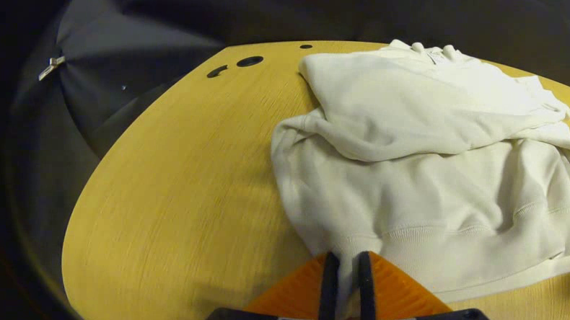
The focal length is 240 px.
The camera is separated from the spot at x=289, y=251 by 6 in.
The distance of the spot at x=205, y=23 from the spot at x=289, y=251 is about 22 in.
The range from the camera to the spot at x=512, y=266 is 3 in.
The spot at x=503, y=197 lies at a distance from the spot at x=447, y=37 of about 16 in.
